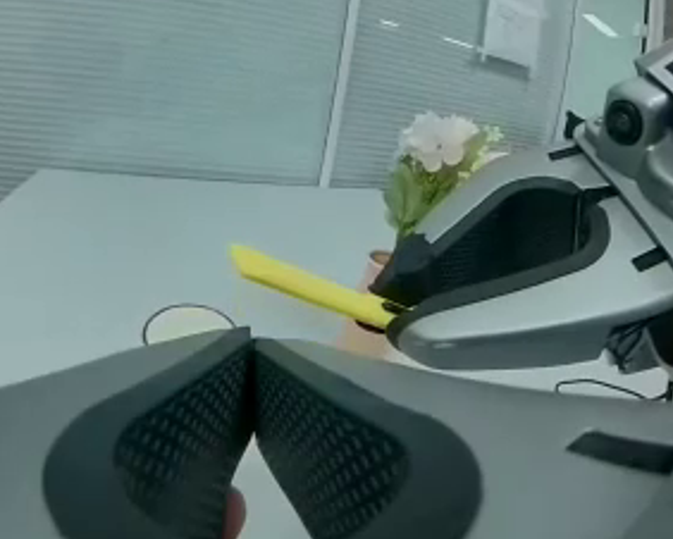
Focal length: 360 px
Input: Is point 380,15 less than 530mm from the camera? Reply YES or NO.
Output: NO
Input: Estimate the real-world distance between point 380,15 and point 418,146. Use mm.
Output: 832mm
Input: Say how far point 402,180 is from point 113,294. Use mm.
Output: 384mm
Input: What's the straight distance from point 96,356 over to point 354,263? Use mm.
Output: 447mm
Input: How far is point 354,263 from where the picture was taken? Use mm.
Output: 672mm
Input: I'd like the distance from the camera to point 418,146. Use mm.
Output: 337mm
Input: Give me the depth of point 113,294. Use mm.
Output: 426mm
Input: Please identify which of point 538,287 and point 402,180 is nearest the camera.
Output: Point 538,287
